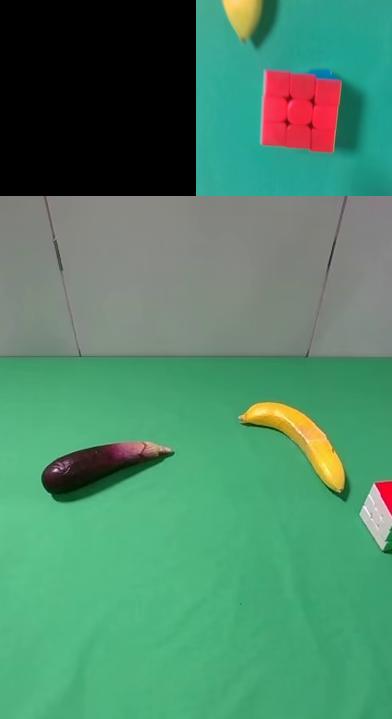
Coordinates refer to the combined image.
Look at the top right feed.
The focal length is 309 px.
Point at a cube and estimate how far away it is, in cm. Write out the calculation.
Pixel: (300, 111)
Opposite edges: (262, 106), (337, 112)
Size in the image = √((337 - 262)² + (112 - 106)²) = 75 px
Actual size ≈ 5.9 cm
Distance = focal length · actual size / size in the image = 309 · 5.9 / 75 = 24.3 cm
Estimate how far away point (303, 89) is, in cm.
23.7
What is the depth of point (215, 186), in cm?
31.3
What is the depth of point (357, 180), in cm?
32.0
